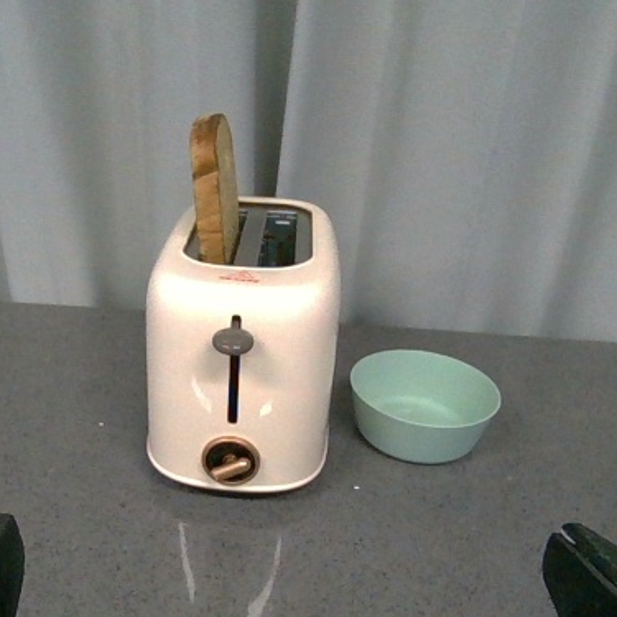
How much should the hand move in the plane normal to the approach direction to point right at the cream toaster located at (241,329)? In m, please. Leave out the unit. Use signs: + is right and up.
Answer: 0.004, -0.087
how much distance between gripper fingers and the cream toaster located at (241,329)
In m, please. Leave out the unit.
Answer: 0.293
